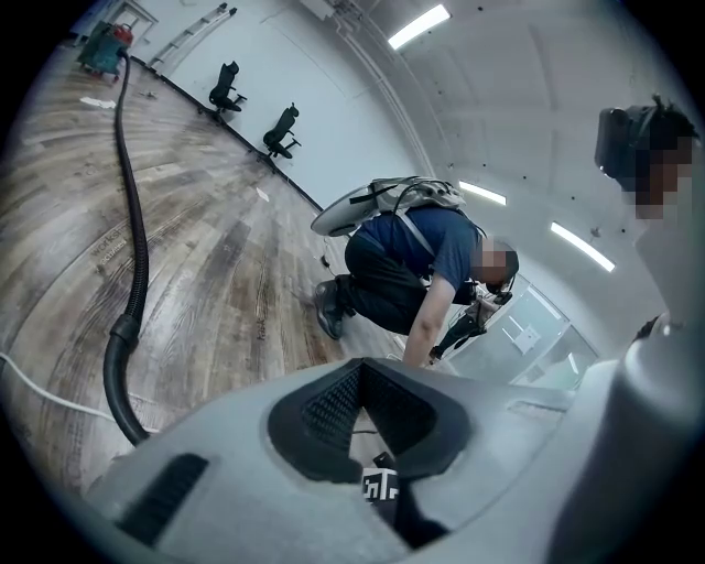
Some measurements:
Operator: For this image, determine the depth of the spot at pixel <339, 182>.
Robot: ~11.2 feet.
Operator: For this image, determine the depth of the spot at pixel <269, 145>.
Robot: ~7.1 feet.
Operator: For this image, determine the depth of the spot at pixel <338, 176>.
Robot: ~10.9 feet.
Operator: For this image, determine the depth of the spot at pixel <351, 165>.
Robot: ~10.7 feet.
Operator: For this image, determine the depth of the spot at pixel <359, 183>.
Robot: ~11.7 feet.
Operator: For this image, determine the depth of the spot at pixel <378, 288>.
Robot: ~2.1 feet.
Operator: Find the depth of the spot at pixel <469, 208>.
Robot: ~13.7 feet.
Operator: What's the length of the vector from the spot at pixel <338, 176> to the spot at pixel <339, 182>?
Robot: ~0.4 feet.
